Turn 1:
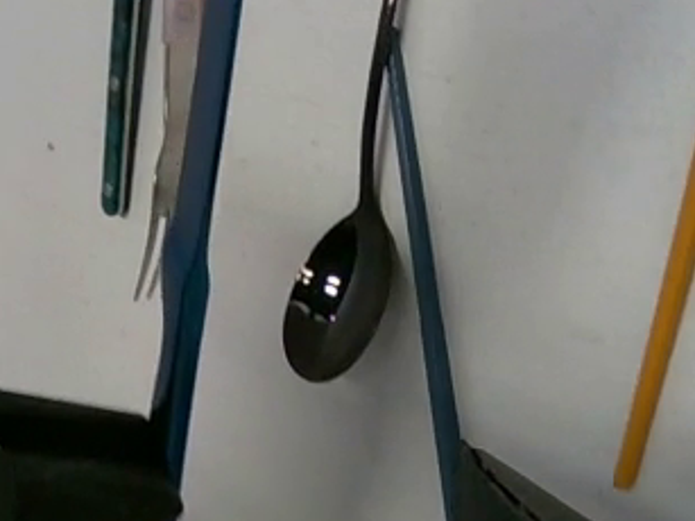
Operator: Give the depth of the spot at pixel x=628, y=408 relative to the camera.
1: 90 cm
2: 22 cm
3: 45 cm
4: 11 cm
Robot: 2
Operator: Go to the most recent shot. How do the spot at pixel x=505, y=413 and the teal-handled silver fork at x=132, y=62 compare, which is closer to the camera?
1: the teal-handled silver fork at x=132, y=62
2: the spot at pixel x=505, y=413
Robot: 2
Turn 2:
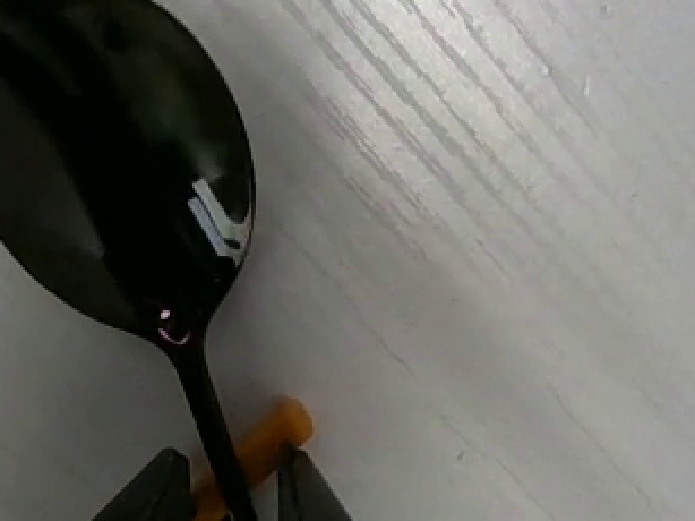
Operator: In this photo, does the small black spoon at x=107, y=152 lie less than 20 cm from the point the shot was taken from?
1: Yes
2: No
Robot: 1
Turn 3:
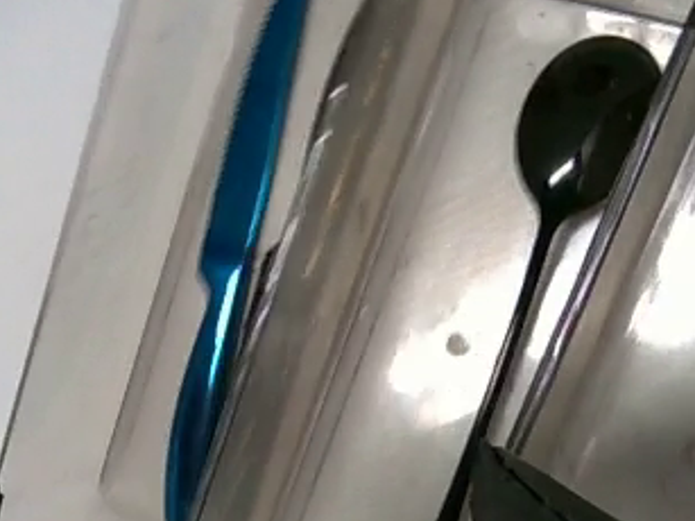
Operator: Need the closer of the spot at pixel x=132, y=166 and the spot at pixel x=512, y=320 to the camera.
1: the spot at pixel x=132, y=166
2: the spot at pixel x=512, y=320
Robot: 2
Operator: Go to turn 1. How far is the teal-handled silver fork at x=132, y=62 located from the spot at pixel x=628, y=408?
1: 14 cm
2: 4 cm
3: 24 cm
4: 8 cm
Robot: 3
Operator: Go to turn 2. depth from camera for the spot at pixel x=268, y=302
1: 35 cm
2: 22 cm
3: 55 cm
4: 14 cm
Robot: 4
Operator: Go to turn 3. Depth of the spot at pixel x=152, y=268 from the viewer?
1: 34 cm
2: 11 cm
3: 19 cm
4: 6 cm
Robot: 1
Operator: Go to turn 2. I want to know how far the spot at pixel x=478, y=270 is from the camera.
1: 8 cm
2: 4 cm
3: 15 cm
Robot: 3
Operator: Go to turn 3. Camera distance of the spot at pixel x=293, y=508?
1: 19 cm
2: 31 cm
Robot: 2
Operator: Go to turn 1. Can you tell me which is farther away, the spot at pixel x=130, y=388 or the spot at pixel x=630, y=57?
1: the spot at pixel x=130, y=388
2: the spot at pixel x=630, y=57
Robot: 1
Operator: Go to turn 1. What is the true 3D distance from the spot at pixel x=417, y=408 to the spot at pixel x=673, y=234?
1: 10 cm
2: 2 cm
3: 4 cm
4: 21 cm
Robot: 1
